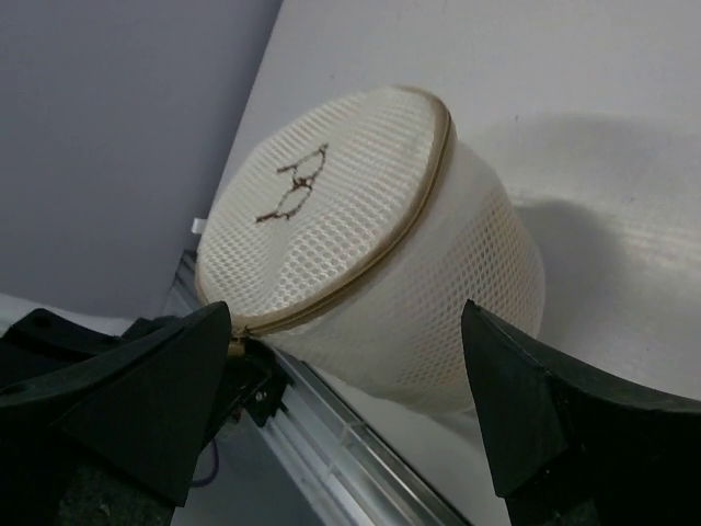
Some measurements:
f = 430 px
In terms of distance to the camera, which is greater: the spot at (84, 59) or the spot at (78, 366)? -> the spot at (84, 59)
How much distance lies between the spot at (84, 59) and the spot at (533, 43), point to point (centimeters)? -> ~58.1 cm
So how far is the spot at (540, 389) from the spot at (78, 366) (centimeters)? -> ~9.7 cm
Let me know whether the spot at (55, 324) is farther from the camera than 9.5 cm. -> yes
